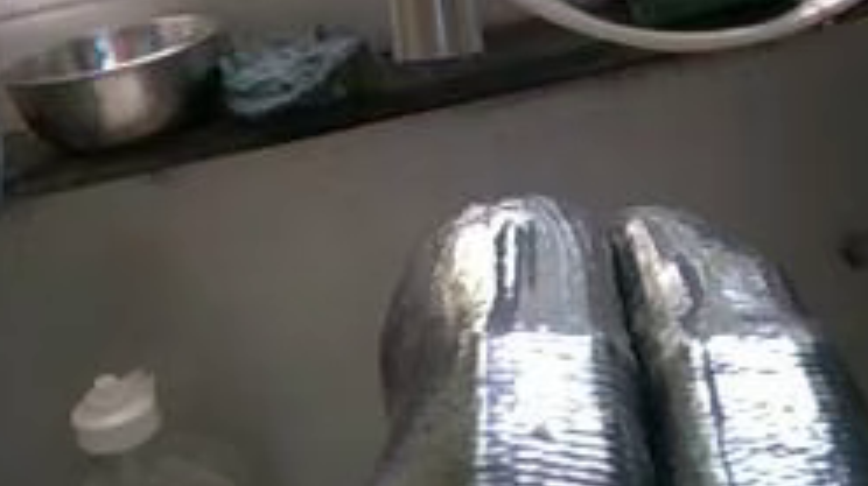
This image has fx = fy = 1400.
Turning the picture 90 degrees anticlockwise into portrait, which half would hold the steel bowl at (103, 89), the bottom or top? bottom
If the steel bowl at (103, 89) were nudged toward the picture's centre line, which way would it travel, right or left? right
